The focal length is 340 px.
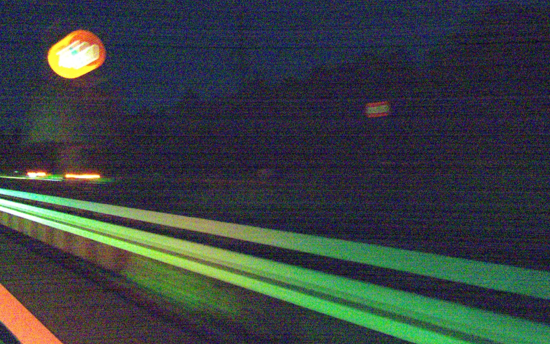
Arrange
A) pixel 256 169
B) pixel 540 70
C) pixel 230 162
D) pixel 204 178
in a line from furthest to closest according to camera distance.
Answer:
pixel 230 162, pixel 256 169, pixel 204 178, pixel 540 70

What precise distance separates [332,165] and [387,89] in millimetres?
9818

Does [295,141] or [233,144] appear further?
[233,144]

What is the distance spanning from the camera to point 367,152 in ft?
80.7

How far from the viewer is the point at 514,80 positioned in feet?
75.1

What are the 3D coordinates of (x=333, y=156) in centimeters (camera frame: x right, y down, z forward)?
(514, -133, 3017)

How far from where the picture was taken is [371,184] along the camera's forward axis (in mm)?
24537

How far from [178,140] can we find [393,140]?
31.6 m

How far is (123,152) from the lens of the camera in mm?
56297

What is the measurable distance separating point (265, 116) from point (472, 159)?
21.6 meters

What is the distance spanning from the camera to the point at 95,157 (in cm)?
6509

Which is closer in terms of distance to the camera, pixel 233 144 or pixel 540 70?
pixel 540 70

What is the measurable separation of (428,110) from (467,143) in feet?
17.7

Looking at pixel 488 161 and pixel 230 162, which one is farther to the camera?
pixel 230 162

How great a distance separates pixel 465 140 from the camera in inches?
993

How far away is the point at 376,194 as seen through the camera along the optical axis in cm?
2277

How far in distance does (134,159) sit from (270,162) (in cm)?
2718

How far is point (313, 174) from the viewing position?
1207 inches

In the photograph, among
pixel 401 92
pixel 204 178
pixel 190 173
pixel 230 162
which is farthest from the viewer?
pixel 190 173

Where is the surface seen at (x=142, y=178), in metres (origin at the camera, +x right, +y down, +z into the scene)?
(-17.83, 0.82, 46.25)

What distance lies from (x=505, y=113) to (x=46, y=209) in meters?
25.2

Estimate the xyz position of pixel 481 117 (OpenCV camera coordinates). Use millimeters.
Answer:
(14894, -3803, 24733)

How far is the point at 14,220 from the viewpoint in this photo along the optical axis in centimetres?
1008
